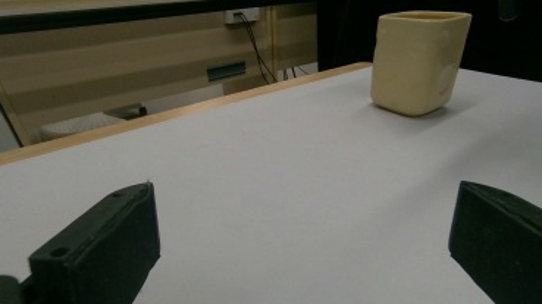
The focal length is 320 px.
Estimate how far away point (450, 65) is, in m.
0.367
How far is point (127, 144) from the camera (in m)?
0.362
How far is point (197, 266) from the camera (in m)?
0.205
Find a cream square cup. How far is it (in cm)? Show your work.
Position in the image: (420, 35)
Opposite edges: (375, 56), (457, 66)
Apparent span = √((457 − 375)² + (66 − 56)²) = 83 px
Physical span ≈ 9.4 cm
Distance from the camera = focal length × physical span / apparent span = 320 × 9.4 / 83 = 36.2 cm
